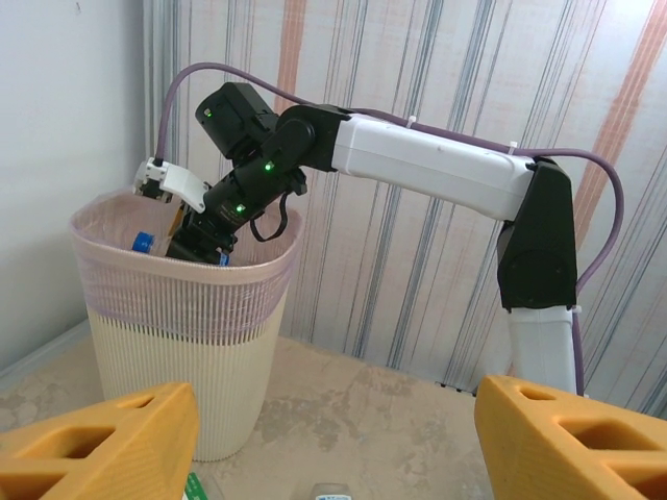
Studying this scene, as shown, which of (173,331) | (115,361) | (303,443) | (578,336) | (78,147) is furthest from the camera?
(78,147)

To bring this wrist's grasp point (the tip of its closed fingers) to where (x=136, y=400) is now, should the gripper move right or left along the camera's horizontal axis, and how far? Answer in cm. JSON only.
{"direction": "left", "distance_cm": 4.0}

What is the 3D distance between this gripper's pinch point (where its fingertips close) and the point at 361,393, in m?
0.641

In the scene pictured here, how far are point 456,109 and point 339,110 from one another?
0.324 metres

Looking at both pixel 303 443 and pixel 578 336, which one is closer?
pixel 578 336

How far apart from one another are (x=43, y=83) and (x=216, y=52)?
0.280m

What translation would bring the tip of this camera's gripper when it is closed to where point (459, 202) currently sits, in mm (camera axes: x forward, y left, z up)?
(290, -122, 76)

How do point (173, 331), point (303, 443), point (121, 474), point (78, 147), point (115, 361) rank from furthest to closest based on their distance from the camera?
point (78, 147), point (303, 443), point (115, 361), point (173, 331), point (121, 474)

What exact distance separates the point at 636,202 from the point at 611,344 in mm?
252

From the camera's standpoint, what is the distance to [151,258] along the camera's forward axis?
387 millimetres

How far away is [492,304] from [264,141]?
529 mm

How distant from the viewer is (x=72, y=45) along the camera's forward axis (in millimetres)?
652

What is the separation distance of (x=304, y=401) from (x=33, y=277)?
1.678 ft

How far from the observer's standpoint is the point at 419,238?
737 millimetres

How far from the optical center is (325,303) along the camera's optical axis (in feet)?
2.742

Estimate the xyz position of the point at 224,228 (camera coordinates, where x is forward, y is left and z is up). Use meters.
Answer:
(0.462, 0.119, 0.021)

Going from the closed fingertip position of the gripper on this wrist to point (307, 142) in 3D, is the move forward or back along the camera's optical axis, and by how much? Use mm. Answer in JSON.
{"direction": "forward", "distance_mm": 297}

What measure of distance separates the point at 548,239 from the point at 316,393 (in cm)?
46.5

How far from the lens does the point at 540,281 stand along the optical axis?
359 millimetres

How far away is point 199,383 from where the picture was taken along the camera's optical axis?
458 millimetres

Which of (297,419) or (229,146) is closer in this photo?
(229,146)

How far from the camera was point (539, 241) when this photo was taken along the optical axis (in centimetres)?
35.1

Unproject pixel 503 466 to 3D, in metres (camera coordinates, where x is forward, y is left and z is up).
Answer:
(0.081, -0.035, -0.044)

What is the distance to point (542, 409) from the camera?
0.073 metres

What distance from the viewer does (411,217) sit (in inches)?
28.69

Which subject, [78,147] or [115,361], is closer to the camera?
[115,361]

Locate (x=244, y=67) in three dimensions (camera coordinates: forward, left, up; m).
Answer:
(0.725, 0.152, 0.323)
